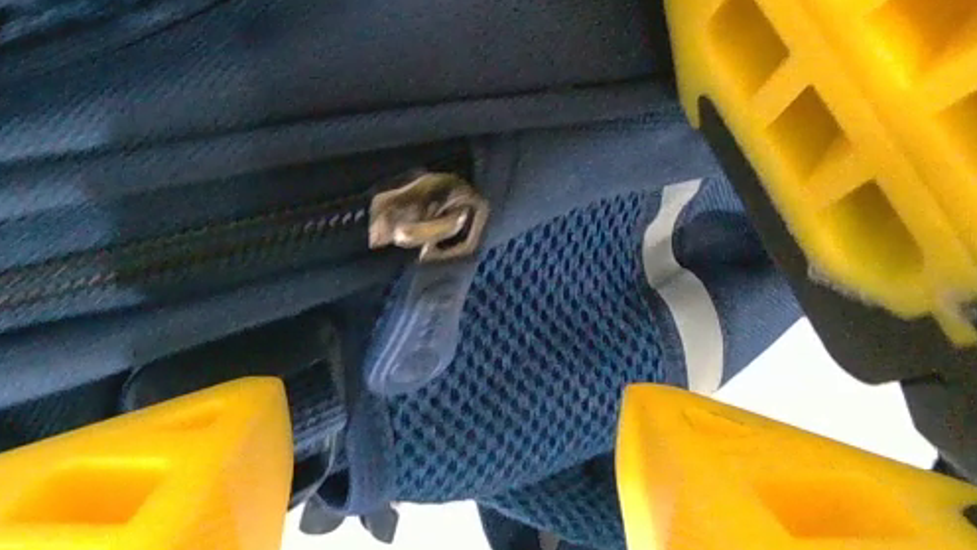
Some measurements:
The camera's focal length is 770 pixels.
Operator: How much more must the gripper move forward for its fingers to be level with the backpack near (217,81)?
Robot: 0.8 centimeters.
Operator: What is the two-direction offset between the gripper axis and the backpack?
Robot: 2.6 centimeters left; 4.2 centimeters up.
